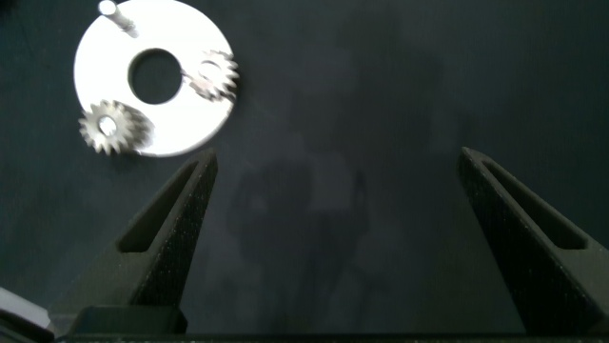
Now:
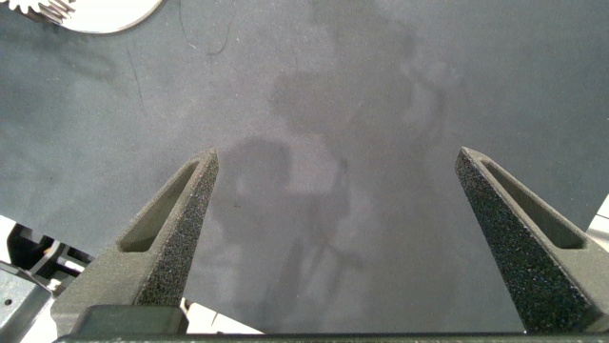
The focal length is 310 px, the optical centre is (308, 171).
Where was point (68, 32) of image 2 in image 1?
[137, 154]
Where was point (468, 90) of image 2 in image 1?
hidden
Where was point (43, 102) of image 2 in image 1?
[111, 218]
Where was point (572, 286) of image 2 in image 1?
on the gripper
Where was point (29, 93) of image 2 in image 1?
[100, 211]
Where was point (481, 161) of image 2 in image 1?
on the gripper
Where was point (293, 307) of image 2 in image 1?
out of view
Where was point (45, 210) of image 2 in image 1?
hidden
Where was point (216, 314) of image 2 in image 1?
out of view
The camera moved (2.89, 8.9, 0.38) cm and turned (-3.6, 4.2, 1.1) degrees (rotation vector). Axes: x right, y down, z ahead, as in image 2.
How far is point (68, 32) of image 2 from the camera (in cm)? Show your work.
Same point in image 1: (137, 154)
Lens distortion: small
Corrected for the turn = (137, 154) rotated by (3.6, -4.2, -1.1) degrees = (105, 137)
Shift in y = 137 - 32 = 105 px
Pixels from centre = 137 - 171 = -34 px
Depth = (focal length * move down - pixels from centre * move ahead) / shift = (310 * 8.9 - (-34) * 0.38) / 105 = (2759 - (-12.92)) / 105 = 2771.92 / 105 = 26.4 cm
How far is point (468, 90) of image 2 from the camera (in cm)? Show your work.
Same point in image 1: hidden, so can't triangulate
Depth by eye: about 31.3 cm
